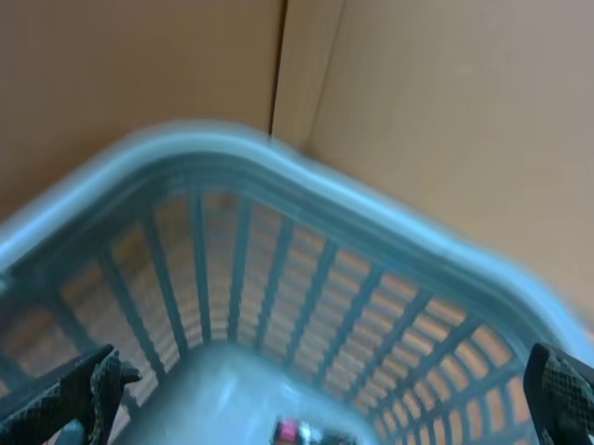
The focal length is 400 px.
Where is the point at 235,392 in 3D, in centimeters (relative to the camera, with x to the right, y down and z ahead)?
(-6.2, 17.4, 41.5)

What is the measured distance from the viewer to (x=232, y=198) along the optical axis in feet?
0.94

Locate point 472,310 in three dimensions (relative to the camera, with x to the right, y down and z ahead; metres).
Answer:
(0.113, 0.057, 0.251)

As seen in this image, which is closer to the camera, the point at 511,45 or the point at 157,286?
the point at 157,286

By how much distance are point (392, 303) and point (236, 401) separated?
219 mm

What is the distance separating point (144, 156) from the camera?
10.28 inches

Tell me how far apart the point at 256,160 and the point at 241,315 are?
17.9cm

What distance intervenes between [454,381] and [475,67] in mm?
371

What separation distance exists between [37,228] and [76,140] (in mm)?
165

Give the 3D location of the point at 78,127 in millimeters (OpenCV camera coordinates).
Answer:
(-179, -78, 342)

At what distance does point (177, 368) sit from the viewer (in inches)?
15.93

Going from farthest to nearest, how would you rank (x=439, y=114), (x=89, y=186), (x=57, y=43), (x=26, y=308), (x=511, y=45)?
1. (x=439, y=114)
2. (x=511, y=45)
3. (x=57, y=43)
4. (x=89, y=186)
5. (x=26, y=308)

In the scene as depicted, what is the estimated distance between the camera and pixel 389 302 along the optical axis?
28.5 centimetres

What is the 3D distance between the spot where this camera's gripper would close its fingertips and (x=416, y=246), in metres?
0.17

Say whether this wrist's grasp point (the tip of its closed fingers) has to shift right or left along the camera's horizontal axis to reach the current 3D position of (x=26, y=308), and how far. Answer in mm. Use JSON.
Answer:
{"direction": "left", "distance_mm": 142}

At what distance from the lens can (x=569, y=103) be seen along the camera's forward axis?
42.8 centimetres

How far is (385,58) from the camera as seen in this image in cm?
53.5

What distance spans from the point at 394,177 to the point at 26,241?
1.737ft

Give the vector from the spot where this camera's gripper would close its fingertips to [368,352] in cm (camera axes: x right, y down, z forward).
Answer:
(5.5, 7.6, 23.9)

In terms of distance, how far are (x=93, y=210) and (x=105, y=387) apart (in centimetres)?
16.2

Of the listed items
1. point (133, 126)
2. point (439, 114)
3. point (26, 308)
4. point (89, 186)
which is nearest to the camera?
point (26, 308)

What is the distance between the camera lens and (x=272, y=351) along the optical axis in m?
0.42

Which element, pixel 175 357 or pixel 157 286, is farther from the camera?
pixel 175 357

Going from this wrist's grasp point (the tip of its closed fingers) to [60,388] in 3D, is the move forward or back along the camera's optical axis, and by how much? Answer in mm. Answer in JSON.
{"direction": "back", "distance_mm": 19}

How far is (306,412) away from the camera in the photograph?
16.18 inches

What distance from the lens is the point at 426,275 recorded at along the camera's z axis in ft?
0.83

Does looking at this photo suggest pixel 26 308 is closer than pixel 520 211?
Yes
